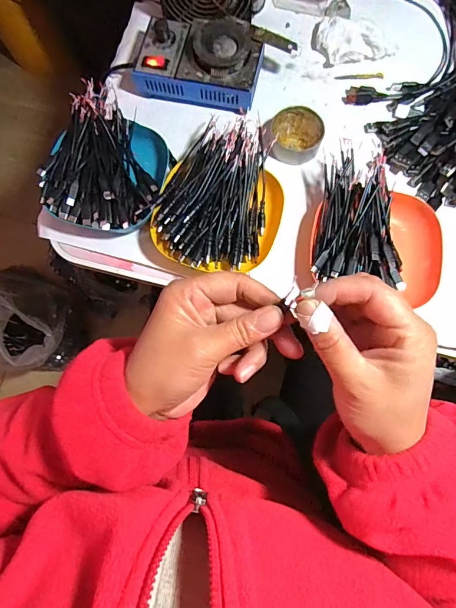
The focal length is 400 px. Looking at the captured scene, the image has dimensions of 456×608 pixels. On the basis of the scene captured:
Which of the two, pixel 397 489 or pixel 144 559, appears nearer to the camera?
pixel 144 559

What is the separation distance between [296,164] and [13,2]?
969mm

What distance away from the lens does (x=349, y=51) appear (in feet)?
1.665

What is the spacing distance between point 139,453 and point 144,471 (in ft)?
0.045

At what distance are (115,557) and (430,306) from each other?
0.438 metres

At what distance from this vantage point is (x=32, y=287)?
2.851ft

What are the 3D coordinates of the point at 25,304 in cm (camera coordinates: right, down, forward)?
(-42.9, 0.2, 83.9)

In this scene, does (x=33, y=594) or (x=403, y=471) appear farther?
(x=403, y=471)

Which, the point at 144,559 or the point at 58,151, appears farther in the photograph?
the point at 58,151

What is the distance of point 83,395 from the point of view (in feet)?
0.835

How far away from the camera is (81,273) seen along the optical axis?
879 mm

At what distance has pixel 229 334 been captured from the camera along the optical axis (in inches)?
10.01

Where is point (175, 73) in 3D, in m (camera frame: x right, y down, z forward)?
(-0.064, -0.282, 0.484)

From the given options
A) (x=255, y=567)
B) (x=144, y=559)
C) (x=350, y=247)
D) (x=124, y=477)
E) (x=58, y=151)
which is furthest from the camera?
(x=58, y=151)

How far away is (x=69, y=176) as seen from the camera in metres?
0.450

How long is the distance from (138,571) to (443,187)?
0.485 meters

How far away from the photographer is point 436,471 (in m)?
0.237

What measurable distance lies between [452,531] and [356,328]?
0.132 meters

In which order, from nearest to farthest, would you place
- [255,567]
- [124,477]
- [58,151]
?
[255,567]
[124,477]
[58,151]

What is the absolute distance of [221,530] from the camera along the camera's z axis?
230 millimetres

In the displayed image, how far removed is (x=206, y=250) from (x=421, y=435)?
273 mm

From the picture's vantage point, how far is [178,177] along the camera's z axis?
1.482 feet

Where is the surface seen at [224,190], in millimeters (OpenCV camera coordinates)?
(-4, -128, 444)
